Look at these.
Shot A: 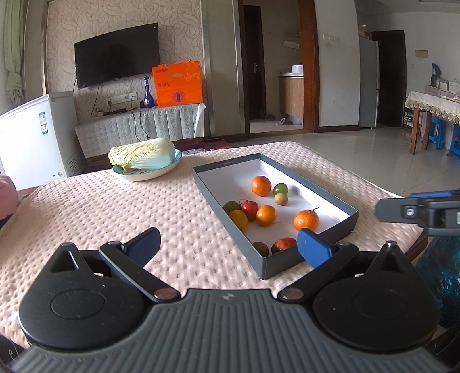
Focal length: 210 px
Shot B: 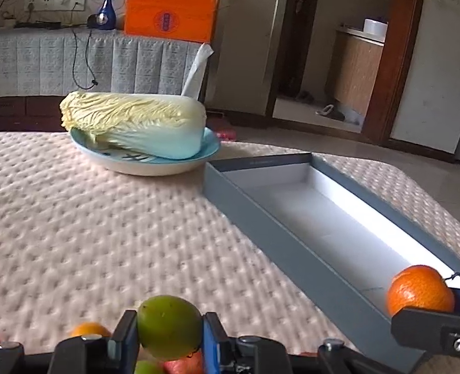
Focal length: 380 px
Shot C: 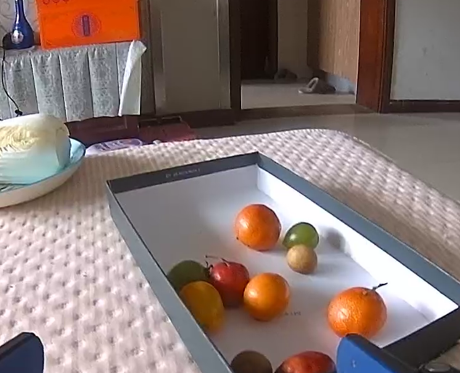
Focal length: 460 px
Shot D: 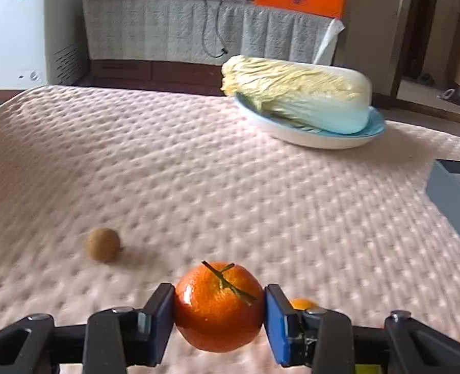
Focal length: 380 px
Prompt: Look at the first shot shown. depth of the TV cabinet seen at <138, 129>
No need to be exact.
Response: roughly 174 centimeters

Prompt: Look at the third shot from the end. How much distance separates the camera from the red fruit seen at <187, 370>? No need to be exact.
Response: roughly 20 centimeters

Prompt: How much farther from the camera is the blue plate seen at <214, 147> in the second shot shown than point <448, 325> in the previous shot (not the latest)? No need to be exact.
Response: 25 centimeters

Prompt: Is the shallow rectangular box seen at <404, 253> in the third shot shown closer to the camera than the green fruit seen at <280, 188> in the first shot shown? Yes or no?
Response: yes

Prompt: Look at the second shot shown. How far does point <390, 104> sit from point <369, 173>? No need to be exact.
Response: roughly 226 centimeters

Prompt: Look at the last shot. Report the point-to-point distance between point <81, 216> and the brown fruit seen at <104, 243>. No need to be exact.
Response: roughly 6 centimeters

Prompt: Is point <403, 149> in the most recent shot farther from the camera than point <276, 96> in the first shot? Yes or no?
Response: no

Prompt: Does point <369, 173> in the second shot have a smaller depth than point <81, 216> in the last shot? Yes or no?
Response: no

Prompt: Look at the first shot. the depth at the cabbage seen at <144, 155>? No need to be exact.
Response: roughly 53 centimeters

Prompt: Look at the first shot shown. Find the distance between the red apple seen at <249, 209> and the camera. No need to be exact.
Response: roughly 34 centimeters

